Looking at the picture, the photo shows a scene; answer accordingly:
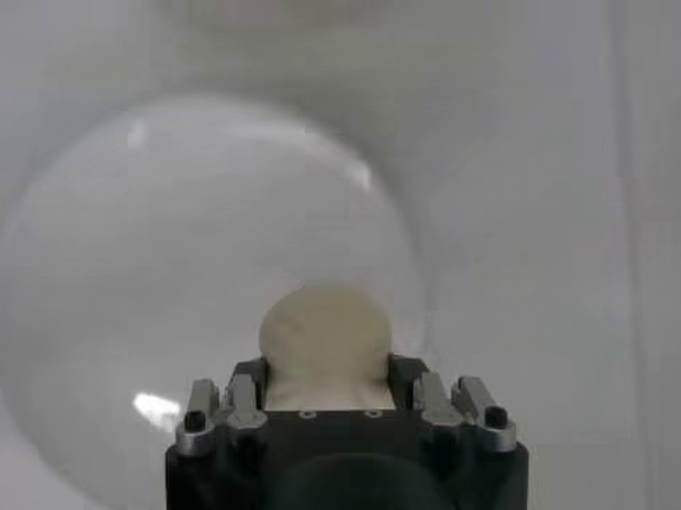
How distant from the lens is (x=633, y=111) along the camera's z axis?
17.42 inches

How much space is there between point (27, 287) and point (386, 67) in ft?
1.070

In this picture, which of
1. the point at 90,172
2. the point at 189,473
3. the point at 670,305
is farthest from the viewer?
the point at 670,305

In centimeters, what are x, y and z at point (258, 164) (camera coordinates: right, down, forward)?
(-6.4, -7.0, 35.2)

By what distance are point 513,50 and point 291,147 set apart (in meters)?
0.224

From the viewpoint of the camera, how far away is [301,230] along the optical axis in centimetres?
36.3

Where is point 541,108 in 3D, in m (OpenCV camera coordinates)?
(0.179, -0.131, 0.422)

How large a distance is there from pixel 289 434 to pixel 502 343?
30.6 cm

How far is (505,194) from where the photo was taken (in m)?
0.413

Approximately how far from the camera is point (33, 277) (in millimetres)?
305

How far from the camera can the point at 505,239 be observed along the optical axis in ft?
1.351

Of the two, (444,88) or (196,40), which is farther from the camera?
(444,88)

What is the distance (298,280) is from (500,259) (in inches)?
7.08

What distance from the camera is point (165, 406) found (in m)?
0.338

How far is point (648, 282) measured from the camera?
1.454ft

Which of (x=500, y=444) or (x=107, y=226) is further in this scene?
(x=107, y=226)

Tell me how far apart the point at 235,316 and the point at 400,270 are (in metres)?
0.135

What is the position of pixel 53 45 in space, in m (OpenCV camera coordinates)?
(-0.215, -0.157, 0.328)

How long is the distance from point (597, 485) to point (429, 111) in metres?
0.373

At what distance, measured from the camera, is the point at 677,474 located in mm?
446

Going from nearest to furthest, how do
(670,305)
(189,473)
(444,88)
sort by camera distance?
(189,473)
(444,88)
(670,305)

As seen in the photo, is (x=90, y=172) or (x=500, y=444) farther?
(x=90, y=172)

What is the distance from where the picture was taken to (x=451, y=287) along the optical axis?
399mm
